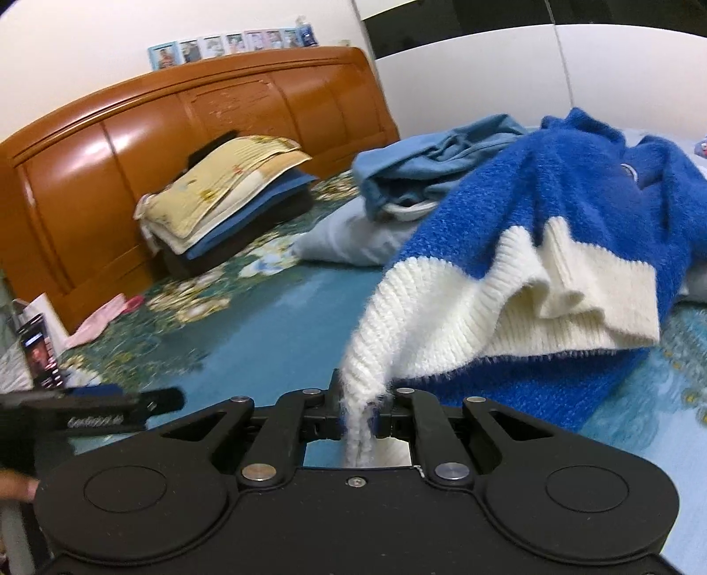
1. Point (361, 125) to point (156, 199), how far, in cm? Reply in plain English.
The direct distance between point (361, 125) and point (156, 199) works out to 99.6 cm.
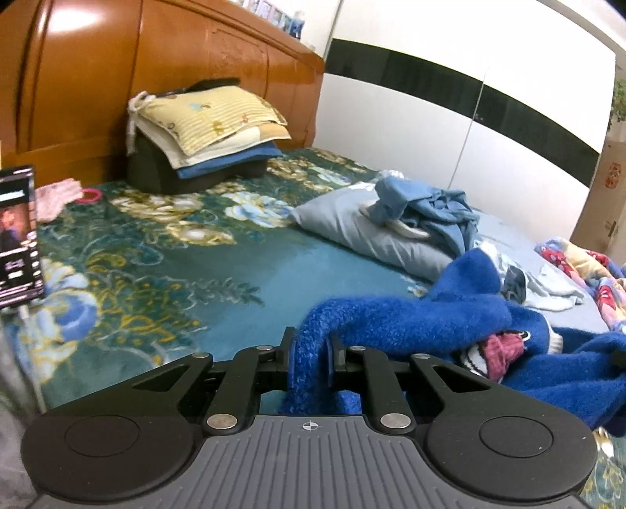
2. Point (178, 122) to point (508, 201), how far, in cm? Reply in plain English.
The direct distance between point (178, 122) and point (508, 201) works out to 192.7 cm.
